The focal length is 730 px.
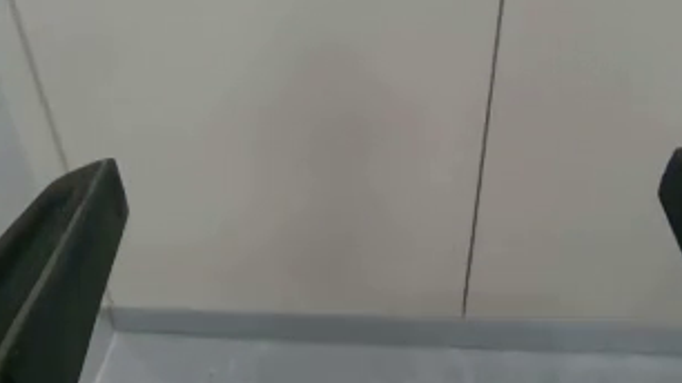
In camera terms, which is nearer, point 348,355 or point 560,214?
point 560,214

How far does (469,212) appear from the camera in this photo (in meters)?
0.70

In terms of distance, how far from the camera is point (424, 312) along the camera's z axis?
31.25 inches

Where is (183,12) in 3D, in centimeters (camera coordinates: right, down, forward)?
(-12.7, -14.3, 58.5)

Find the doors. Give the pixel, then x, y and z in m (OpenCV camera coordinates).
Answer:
(279, 25), at (-0.051, -0.133, 0.588)

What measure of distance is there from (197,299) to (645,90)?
0.50 metres

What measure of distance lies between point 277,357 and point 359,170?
0.34m

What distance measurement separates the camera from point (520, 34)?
58.3 centimetres

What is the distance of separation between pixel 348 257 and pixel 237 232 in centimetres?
11.6

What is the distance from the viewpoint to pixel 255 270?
0.76m

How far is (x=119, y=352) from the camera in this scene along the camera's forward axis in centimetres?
90.3

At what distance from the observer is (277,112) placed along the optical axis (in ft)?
2.10

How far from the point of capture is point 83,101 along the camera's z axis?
25.31 inches

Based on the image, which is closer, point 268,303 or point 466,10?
point 466,10

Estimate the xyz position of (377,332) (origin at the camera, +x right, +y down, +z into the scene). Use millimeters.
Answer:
(44, 178, 902)

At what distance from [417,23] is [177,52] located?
0.20m

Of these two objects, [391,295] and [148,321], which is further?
[148,321]

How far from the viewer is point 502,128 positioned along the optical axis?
638 millimetres
